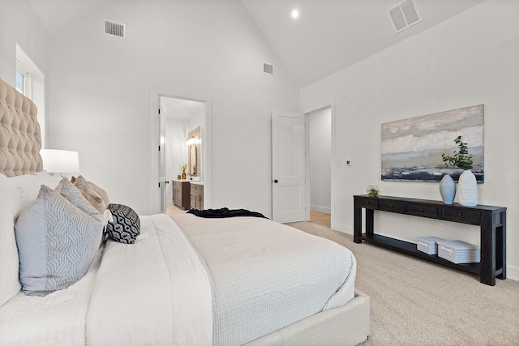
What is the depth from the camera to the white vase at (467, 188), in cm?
261.1
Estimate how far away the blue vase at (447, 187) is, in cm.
277.0
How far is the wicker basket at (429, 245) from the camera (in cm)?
292.2
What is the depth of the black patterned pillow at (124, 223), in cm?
159.5
